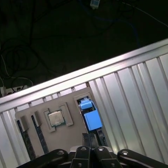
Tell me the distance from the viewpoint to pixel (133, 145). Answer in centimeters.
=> 36.4 cm, roughly.
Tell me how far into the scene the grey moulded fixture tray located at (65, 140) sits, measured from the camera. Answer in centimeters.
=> The grey moulded fixture tray located at (65, 140) sits about 35.0 cm away.
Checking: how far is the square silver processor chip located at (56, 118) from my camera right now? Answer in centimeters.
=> 33.9 cm from the camera.
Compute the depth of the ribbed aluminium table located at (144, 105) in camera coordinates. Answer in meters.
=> I'd say 0.366 m.
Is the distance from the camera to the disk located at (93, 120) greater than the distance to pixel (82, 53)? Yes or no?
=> No.
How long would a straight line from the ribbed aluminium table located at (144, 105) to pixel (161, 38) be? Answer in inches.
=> 43.7 in
